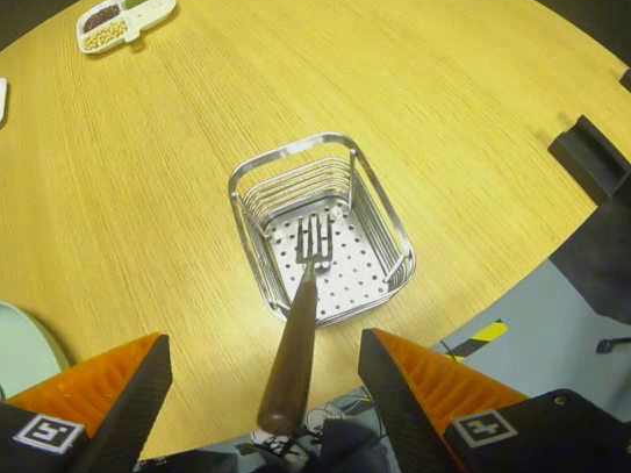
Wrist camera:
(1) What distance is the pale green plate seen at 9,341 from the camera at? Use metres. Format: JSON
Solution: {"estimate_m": 0.262}
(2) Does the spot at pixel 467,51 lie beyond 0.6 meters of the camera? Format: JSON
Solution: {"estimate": false}
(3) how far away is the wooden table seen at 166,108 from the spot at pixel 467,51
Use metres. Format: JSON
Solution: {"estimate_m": 0.328}
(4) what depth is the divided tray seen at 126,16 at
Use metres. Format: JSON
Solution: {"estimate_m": 0.420}
